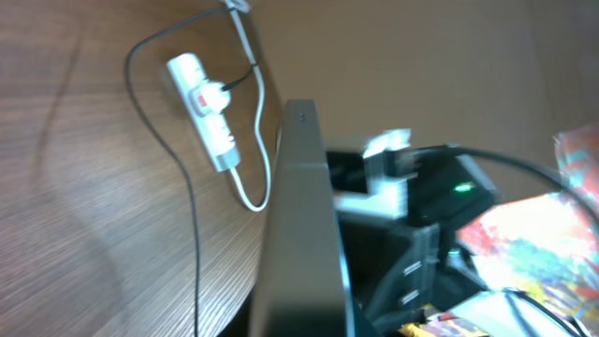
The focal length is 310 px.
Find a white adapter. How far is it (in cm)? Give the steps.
Position in the image: (207, 99)
Opposite edges: (186, 53), (237, 163)
Span in the image = √((237 - 186)² + (163 - 53)²) = 121 px
True span ≈ 20.2 cm
Distance = focal length × true span / span in the image = 310 × 20.2 / 121 = 51.8 cm
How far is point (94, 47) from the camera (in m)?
0.37
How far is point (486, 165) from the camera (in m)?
0.80
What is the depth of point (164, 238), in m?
0.39
